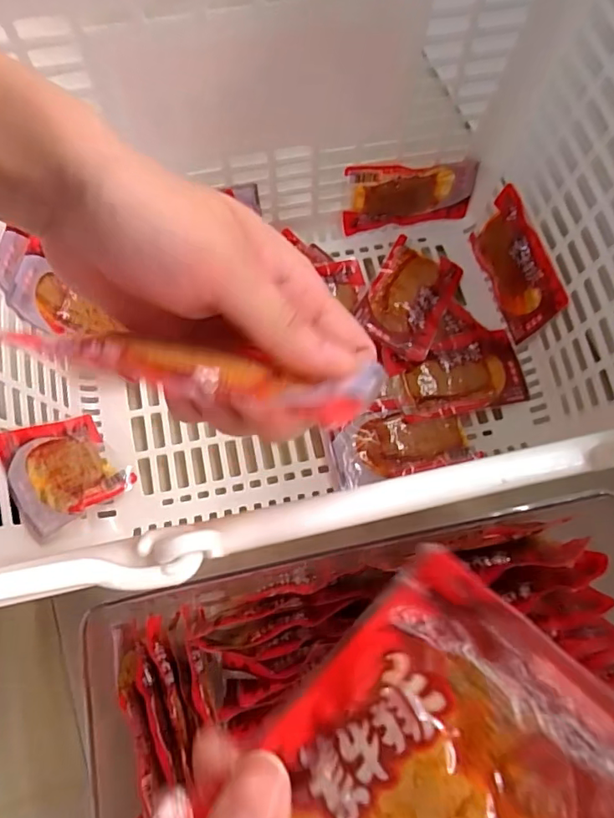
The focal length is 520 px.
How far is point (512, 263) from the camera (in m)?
0.415
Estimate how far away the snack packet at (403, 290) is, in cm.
43.6
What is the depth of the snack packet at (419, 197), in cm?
44.2
